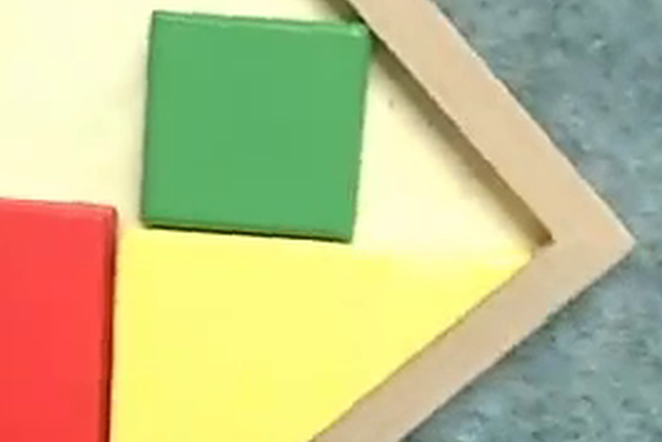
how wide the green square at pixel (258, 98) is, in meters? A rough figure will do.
0.03

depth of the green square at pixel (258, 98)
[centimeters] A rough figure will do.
18

